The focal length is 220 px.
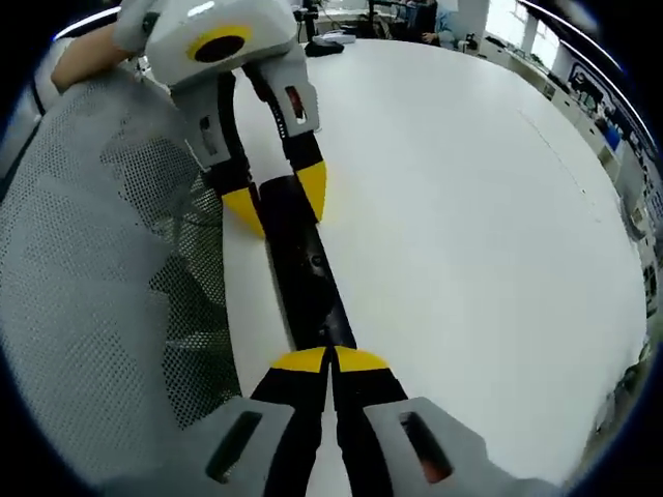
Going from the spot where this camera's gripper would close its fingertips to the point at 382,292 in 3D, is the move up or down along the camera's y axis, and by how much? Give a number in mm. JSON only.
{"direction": "up", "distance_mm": 23}

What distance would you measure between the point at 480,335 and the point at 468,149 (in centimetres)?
21.1

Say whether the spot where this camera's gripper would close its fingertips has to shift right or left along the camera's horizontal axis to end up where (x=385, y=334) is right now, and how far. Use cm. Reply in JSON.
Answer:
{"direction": "right", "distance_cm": 2.7}

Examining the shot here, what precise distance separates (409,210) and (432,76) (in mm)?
377

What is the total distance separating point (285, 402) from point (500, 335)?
6.68 inches

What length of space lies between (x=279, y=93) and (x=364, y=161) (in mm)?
114

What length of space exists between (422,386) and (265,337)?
0.385ft

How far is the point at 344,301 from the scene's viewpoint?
0.149 m

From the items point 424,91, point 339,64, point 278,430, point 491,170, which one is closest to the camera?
point 278,430

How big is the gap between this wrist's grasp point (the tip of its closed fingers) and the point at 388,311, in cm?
3.6

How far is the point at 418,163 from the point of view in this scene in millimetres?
198

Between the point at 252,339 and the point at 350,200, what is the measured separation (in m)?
0.137

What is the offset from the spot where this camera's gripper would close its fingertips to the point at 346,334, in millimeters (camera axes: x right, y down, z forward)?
(-1, 0, 3)

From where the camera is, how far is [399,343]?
0.442ft

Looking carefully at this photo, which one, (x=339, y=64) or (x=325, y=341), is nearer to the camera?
(x=325, y=341)

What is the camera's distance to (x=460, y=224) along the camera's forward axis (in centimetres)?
16.8

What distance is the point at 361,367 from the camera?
81mm

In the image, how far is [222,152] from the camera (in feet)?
0.395

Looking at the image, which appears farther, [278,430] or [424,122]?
[424,122]

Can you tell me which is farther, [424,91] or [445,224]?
[424,91]

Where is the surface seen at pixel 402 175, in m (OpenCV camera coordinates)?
(0.069, -0.069, 0.192)

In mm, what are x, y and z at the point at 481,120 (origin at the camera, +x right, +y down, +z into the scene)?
(239, -201, 239)

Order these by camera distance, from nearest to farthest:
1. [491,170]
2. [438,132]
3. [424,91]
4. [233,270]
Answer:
1. [233,270]
2. [491,170]
3. [438,132]
4. [424,91]

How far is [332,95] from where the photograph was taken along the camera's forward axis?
263 mm

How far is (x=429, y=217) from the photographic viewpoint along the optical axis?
0.172 metres

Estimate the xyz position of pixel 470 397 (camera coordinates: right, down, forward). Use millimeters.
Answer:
(107, 114, 110)

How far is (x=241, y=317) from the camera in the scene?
0.147 meters
